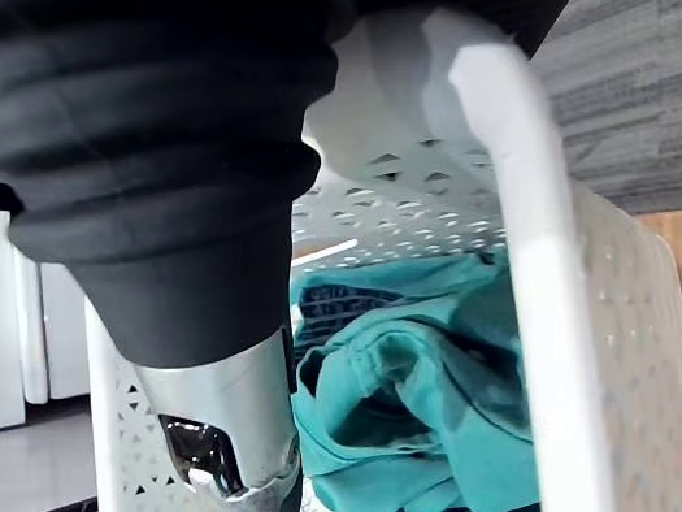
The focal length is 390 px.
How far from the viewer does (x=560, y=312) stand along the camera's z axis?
6.3cm

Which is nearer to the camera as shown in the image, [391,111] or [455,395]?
[391,111]

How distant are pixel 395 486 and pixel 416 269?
0.104 meters

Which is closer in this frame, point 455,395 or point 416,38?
point 416,38

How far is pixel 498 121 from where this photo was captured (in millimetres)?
66

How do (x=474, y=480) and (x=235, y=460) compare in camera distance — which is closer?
(x=235, y=460)

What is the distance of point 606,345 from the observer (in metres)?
0.071

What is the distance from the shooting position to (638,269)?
107 mm

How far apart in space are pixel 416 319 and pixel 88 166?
0.457ft

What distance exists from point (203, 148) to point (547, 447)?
69mm

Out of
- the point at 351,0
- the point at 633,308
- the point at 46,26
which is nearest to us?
the point at 46,26

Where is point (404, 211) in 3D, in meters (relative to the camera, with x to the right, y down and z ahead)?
(0.021, -0.015, 0.137)

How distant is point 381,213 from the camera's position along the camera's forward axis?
0.139m

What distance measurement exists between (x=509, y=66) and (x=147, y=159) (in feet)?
0.187

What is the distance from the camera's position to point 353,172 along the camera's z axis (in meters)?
0.101

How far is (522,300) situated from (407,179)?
0.050 metres

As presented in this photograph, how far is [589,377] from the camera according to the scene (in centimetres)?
6.4

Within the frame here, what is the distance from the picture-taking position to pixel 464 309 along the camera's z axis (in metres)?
0.177

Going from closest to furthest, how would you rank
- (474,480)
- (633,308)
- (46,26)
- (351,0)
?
(46,26)
(351,0)
(633,308)
(474,480)

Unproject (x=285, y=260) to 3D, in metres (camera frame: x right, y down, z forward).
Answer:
(-0.010, 0.001, 0.071)

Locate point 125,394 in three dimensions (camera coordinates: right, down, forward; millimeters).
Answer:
(-105, 67, 182)

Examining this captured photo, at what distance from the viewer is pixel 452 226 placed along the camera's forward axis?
0.518 feet

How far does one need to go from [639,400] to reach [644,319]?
2.5 centimetres
